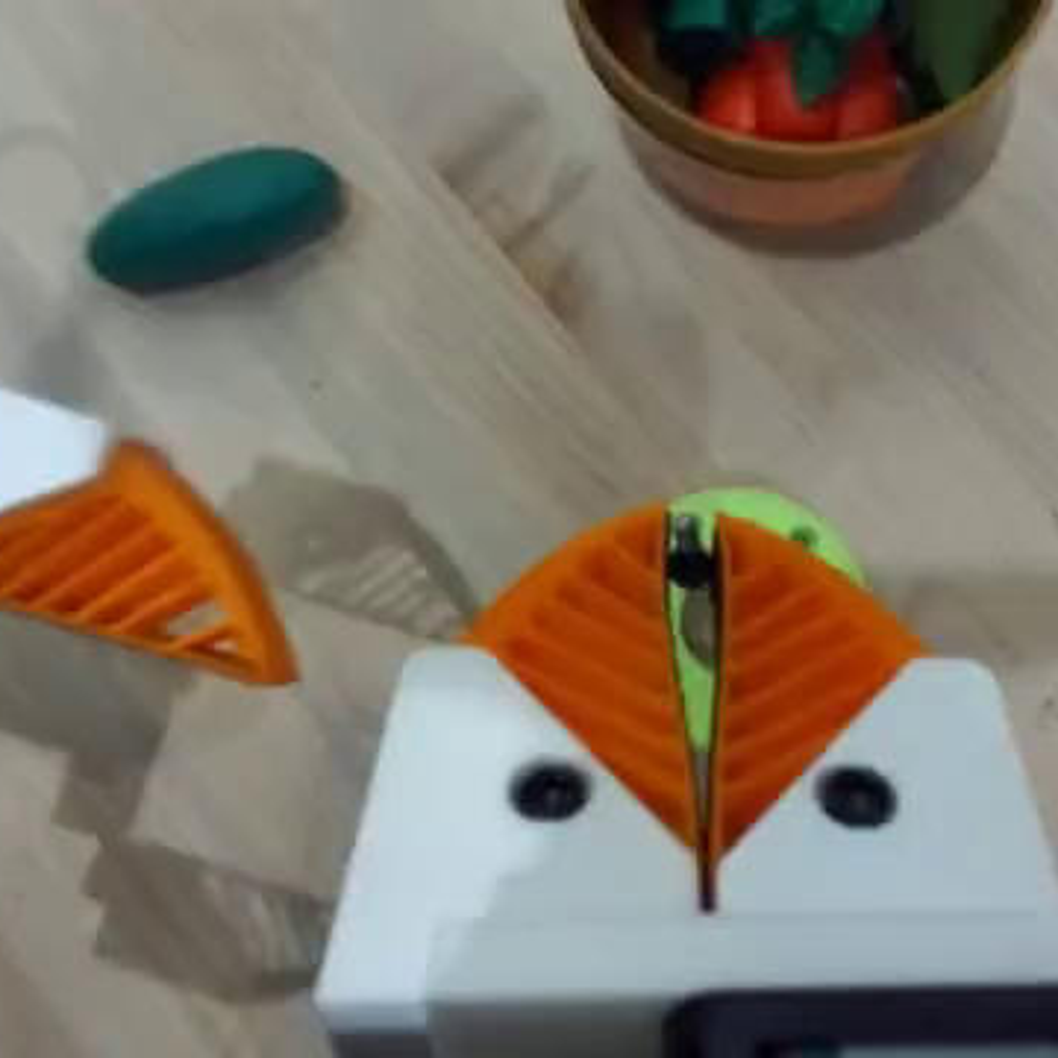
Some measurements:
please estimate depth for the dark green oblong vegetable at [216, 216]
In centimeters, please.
Approx. 35.8 centimeters.

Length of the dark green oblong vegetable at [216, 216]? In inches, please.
Approx. 3.5 inches.

